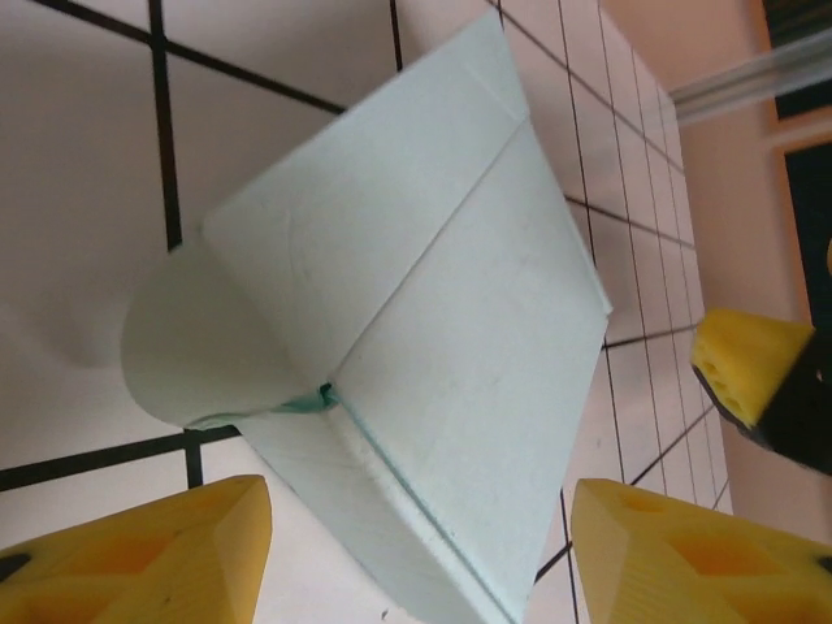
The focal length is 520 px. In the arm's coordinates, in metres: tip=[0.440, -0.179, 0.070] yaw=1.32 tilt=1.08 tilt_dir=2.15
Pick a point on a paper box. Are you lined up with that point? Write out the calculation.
Paper box: pixel (403, 265)
Spot straight below the gripper: (232, 485)
Gap right in the image ≈ 0.012 m
Gap up in the image ≈ 0.053 m
Image right, in the arm's axes = (cos(yaw), sin(yaw)) = (cos(1.32), sin(1.32)) = (0.248, 0.969)
Image up, in the arm's axes = (-sin(yaw), cos(yaw)) = (-0.969, 0.248)
Move = gap right × image right + gap up × image up = 0.012 × (0.248, 0.969) + 0.053 × (-0.969, 0.248) = (-0.048, 0.025) m
Target = tip + move = (0.440, -0.179) + (-0.048, 0.025) = (0.392, -0.154) m
Distance to move = √((-0.048)² + 0.025²) = 0.054 m
Lined up (within 0.02 m)? 0.054 ≥ 0.02, so no
